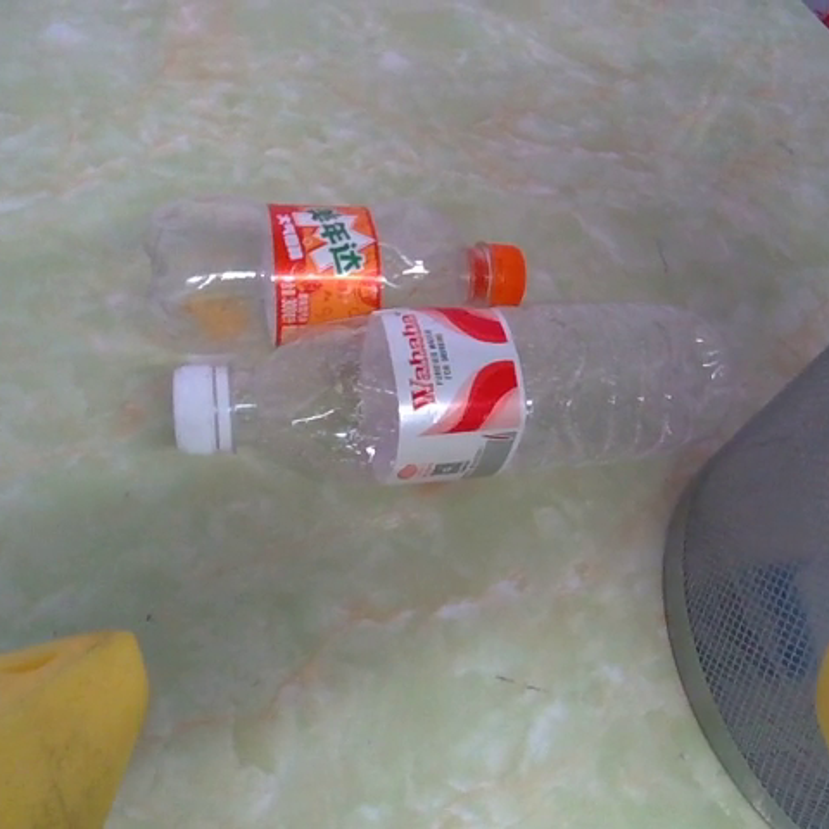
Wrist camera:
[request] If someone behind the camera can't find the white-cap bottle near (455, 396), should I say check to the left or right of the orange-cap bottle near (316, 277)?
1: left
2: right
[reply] 2
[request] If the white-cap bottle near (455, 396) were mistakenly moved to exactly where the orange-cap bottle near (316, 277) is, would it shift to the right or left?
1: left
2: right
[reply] 1
